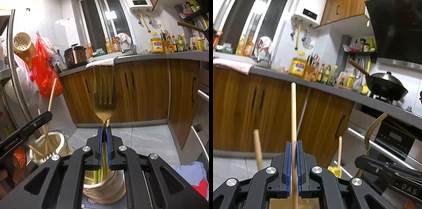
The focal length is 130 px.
Give the depth of the grey counter @ 315,85 relative to the camera.
I'd estimate 970 mm.

Find the distance between pixel 334,170 and the camera.
About 177 mm from the camera.

Need depth of pixel 316,147 from the camera.
Maybe 879 mm.

Estimate the camera's range to pixel 365,14.
Maybe 883 mm.

Tell me if pixel 286,122 is farther away than pixel 296,24. Reply YES or NO.
NO

500 mm — is pixel 304,115 closer than that to the camera? Reply YES or NO.
NO

